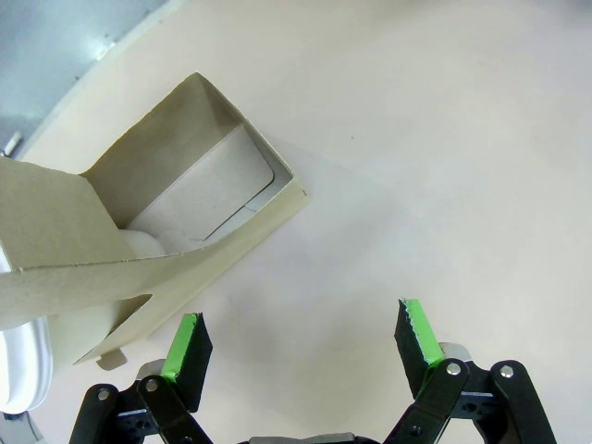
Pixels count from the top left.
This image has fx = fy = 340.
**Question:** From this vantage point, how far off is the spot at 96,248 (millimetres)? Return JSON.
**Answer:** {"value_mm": 134}

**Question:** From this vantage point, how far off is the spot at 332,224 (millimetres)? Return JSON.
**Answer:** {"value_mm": 243}

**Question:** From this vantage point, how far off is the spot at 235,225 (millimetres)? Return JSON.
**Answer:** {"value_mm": 253}

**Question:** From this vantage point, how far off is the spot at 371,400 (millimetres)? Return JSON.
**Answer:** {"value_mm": 229}

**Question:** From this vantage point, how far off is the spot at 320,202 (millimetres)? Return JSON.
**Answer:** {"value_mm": 245}

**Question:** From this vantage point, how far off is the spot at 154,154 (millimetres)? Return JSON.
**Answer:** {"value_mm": 212}

